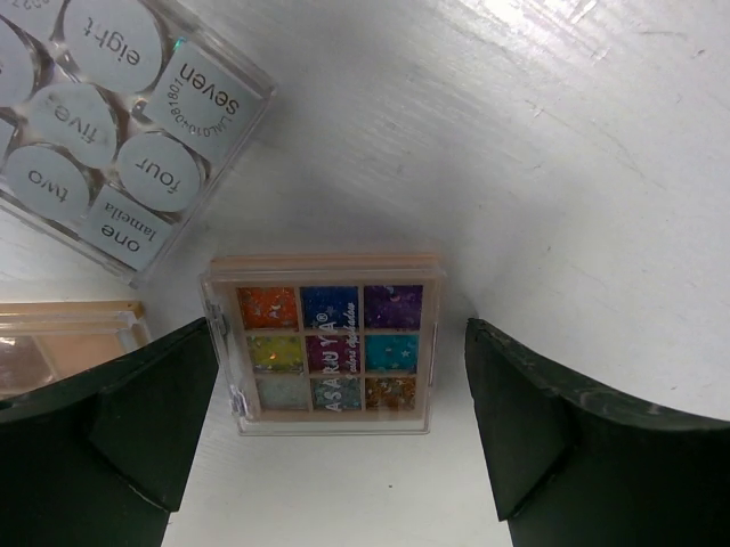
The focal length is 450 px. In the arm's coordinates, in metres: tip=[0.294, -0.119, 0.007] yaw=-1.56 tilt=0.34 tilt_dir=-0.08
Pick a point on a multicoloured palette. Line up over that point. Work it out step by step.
Multicoloured palette: pixel (330, 342)
Spot straight below the gripper: (340, 328)
Error right in the image ≈ -0.003 m
Error up in the image ≈ -0.001 m
Image right, in the arm's axes = (cos(yaw), sin(yaw)) = (cos(-1.56), sin(-1.56)) = (0.011, -1.000)
Image up, in the arm's axes = (-sin(yaw), cos(yaw)) = (1.000, 0.011)
Move = error right * image right + error up * image up = -0.003 * (0.011, -1.000) + (-0.001) * (1.000, 0.011) = (-0.001, 0.003) m
Target = tip + move = (0.294, -0.119) + (-0.001, 0.003) = (0.293, -0.116) m
Distance to move = sqrt((-0.001)^2 + 0.003^2) = 0.003 m
Lined up before moving (within 0.02 m)? 0.003 < 0.02, so yes
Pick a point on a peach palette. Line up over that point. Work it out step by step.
Peach palette: pixel (56, 342)
Spot straight below the gripper: (340, 328)
Error right in the image ≈ -0.093 m
Error up in the image ≈ -0.002 m
Image right, in the arm's axes = (cos(yaw), sin(yaw)) = (cos(-1.56), sin(-1.56)) = (0.011, -1.000)
Image up, in the arm's axes = (-sin(yaw), cos(yaw)) = (1.000, 0.011)
Move = error right * image right + error up * image up = -0.093 * (0.011, -1.000) + (-0.002) * (1.000, 0.011) = (-0.003, 0.093) m
Target = tip + move = (0.294, -0.119) + (-0.003, 0.093) = (0.291, -0.026) m
Distance to move = sqrt((-0.003)^2 + 0.093^2) = 0.093 m
Lined up before moving (within 0.02 m)? 0.093 >= 0.02, so no
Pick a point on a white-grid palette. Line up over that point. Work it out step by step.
White-grid palette: pixel (103, 127)
Spot straight below the gripper: (340, 328)
Error right in the image ≈ -0.053 m
Error up in the image ≈ 0.069 m
Image right, in the arm's axes = (cos(yaw), sin(yaw)) = (cos(-1.56), sin(-1.56)) = (0.011, -1.000)
Image up, in the arm's axes = (-sin(yaw), cos(yaw)) = (1.000, 0.011)
Move = error right * image right + error up * image up = -0.053 * (0.011, -1.000) + 0.069 * (1.000, 0.011) = (0.068, 0.054) m
Target = tip + move = (0.294, -0.119) + (0.068, 0.054) = (0.362, -0.065) m
Distance to move = sqrt(0.068^2 + 0.054^2) = 0.087 m
Lined up before moving (within 0.02 m)? 0.087 >= 0.02, so no
